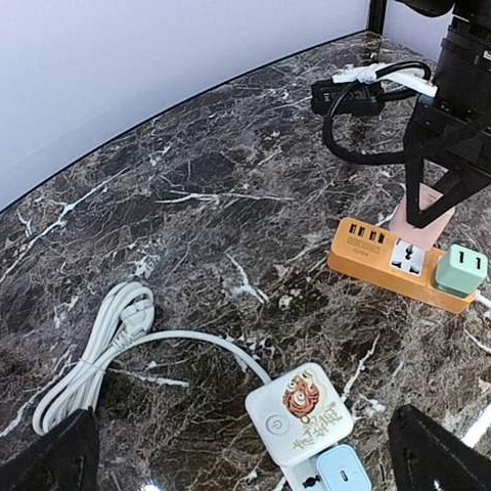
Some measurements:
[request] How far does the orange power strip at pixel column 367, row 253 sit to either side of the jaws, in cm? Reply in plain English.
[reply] Measured left/right from the fingertips, the orange power strip at pixel column 367, row 253 sits 12.1 cm right.
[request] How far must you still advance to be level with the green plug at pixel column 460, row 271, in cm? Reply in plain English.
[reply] In the pointing direction, the distance still to close between the jaws and the green plug at pixel column 460, row 271 is 16.9 cm.
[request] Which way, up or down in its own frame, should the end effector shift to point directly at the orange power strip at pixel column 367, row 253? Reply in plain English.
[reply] In gripper coordinates, pointing straight at the orange power strip at pixel column 367, row 253 requires the gripper to move down.
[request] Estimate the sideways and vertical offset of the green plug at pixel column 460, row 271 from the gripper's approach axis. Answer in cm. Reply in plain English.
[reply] To line the gripper up with the green plug at pixel column 460, row 271 in its own frame, it should move 18.7 cm right and 3.9 cm down.
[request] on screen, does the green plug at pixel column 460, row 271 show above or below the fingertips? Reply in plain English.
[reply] In the image, the green plug at pixel column 460, row 271 is above the fingertips.
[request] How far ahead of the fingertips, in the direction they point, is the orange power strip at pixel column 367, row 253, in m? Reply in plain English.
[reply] Only counting the approach direction, the orange power strip at pixel column 367, row 253 is forward of the fingertip plane by 0.236 m.
